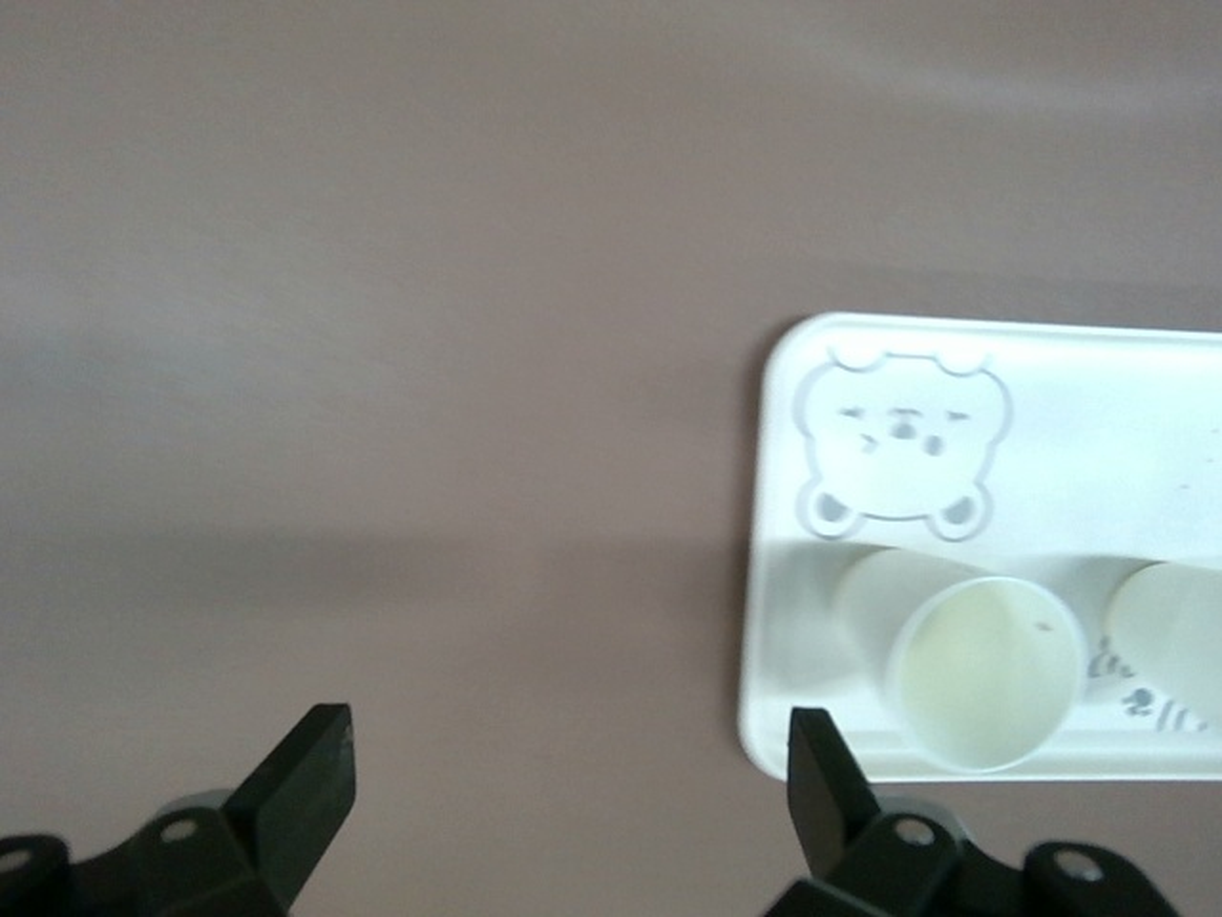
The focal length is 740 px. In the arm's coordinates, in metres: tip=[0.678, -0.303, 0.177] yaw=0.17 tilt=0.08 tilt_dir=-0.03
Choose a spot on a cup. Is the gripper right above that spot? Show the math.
Cup: at (1165, 612)
Going straight down, the gripper lands at: (563, 562)
Gap right in the picture ≈ 0.266 m
Gap up in the picture ≈ -0.025 m
Picture right, in the arm's axes = (cos(yaw), sin(yaw)) = (cos(0.17), sin(0.17)) = (0.986, 0.169)
Picture up, in the arm's axes = (-sin(yaw), cos(yaw)) = (-0.169, 0.986)
Move = gap right * picture right + gap up * picture up = 0.266 * (0.986, 0.169) + (-0.025) * (-0.169, 0.986) = (0.267, 0.020) m
Goal = tip + move = (0.678, -0.303) + (0.267, 0.020) = (0.945, -0.283) m
Distance to move = sqrt(0.267^2 + 0.020^2) = 0.268 m
Lined up (within 0.02 m)? 0.268 >= 0.02, so no
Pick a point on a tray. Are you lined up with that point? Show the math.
Tray: at (1045, 453)
Going straight down, the gripper lands at: (563, 562)
Gap right in the picture ≈ 0.230 m
Gap up in the picture ≈ 0.044 m
Picture right, in the arm's axes = (cos(yaw), sin(yaw)) = (cos(0.17), sin(0.17)) = (0.986, 0.169)
Picture up, in the arm's axes = (-sin(yaw), cos(yaw)) = (-0.169, 0.986)
Move = gap right * picture right + gap up * picture up = 0.230 * (0.986, 0.169) + 0.044 * (-0.169, 0.986) = (0.219, 0.082) m
Goal = tip + move = (0.678, -0.303) + (0.219, 0.082) = (0.897, -0.221) m
Distance to move = sqrt(0.219^2 + 0.082^2) = 0.234 m
Lined up (within 0.02 m)? 0.234 >= 0.02, so no
